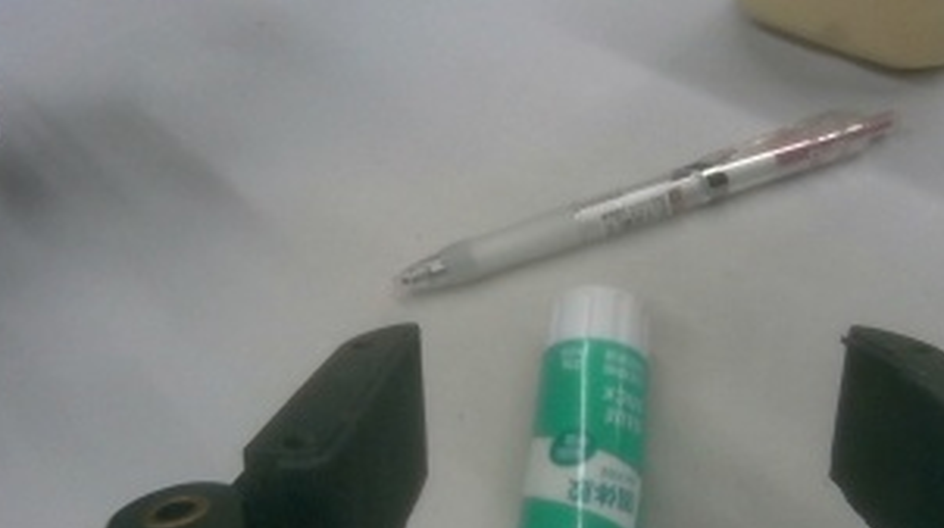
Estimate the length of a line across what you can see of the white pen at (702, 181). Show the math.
True span: about 14.7 cm
Opposite edges: (398, 286), (892, 116)
Span in pixels = sqrt((892 - 398)^2 + (286 - 116)^2) = 522 px
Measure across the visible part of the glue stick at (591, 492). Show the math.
True span: about 2.3 cm
Opposite edges: (523, 490), (638, 495)
Span in pixels = sqrt((638 - 523)^2 + (495 - 490)^2) = 115 px
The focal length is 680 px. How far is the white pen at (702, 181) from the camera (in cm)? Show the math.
Distance = focal length * true span / span in pixels = 680 * 14.7 / 522 = 19.1 cm
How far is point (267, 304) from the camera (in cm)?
19.9
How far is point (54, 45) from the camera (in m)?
0.289
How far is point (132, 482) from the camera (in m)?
0.176
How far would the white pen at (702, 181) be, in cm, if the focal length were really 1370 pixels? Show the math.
Distance = focal length * true span / span in pixels = 1370 * 14.7 / 522 = 38.6 cm
